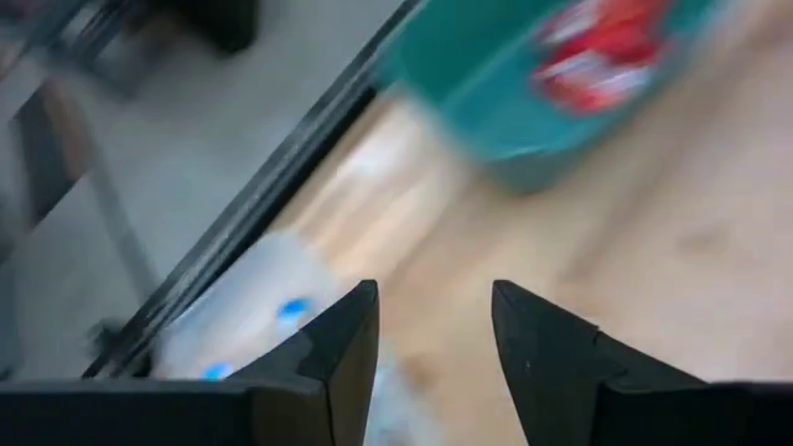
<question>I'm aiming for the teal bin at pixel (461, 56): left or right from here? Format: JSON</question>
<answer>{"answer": "right"}</answer>
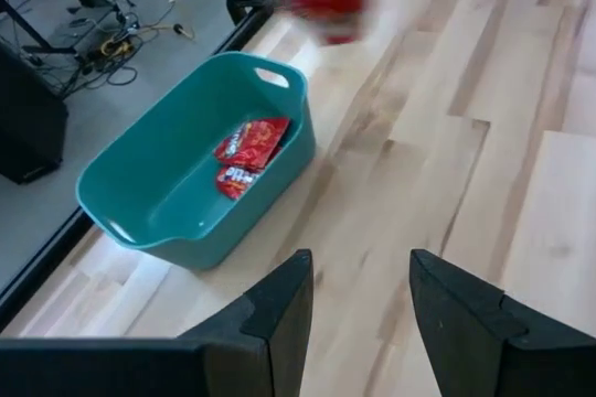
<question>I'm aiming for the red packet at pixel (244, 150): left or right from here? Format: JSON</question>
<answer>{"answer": "left"}</answer>
